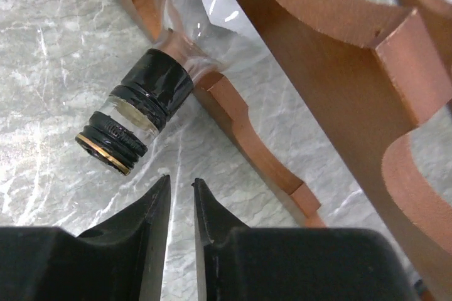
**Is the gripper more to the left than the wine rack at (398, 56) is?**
yes

